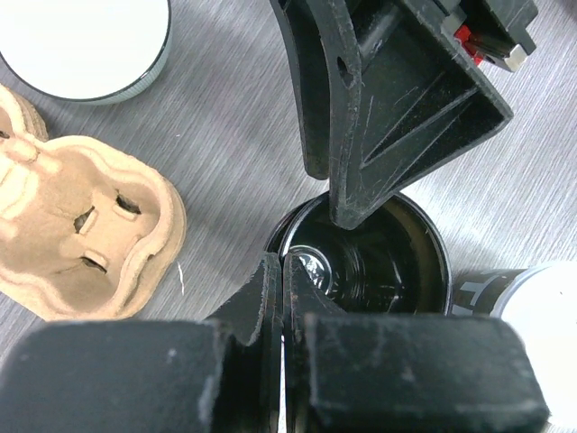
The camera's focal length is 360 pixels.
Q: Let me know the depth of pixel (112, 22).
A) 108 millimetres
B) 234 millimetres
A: B
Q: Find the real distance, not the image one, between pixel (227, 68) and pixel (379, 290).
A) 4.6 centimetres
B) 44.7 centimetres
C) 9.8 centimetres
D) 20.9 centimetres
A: D
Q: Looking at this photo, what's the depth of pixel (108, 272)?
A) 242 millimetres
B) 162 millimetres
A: A
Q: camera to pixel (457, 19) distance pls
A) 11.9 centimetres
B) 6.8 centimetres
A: A
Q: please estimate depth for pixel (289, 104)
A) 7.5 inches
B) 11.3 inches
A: B
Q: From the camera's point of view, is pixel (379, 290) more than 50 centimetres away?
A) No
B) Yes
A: A
